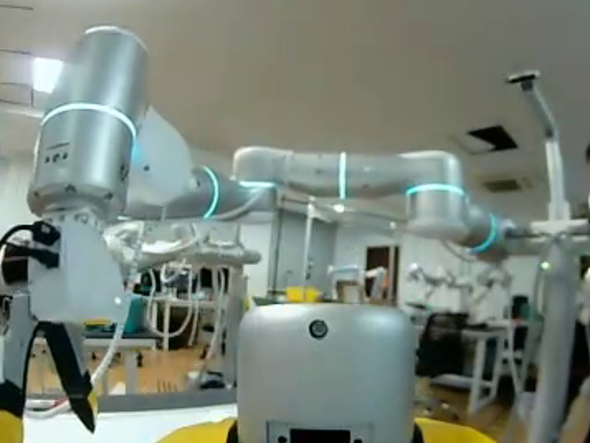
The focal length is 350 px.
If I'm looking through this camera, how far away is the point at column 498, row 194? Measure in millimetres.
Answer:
Around 4451 mm.
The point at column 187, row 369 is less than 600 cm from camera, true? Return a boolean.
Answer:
True
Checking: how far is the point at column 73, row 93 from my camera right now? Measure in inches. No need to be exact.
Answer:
Around 10 in.
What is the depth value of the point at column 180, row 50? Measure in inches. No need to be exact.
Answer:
Around 93 in.
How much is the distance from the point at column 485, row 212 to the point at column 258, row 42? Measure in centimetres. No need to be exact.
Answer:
Around 208 cm.
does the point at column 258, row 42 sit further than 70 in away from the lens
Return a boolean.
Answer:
True
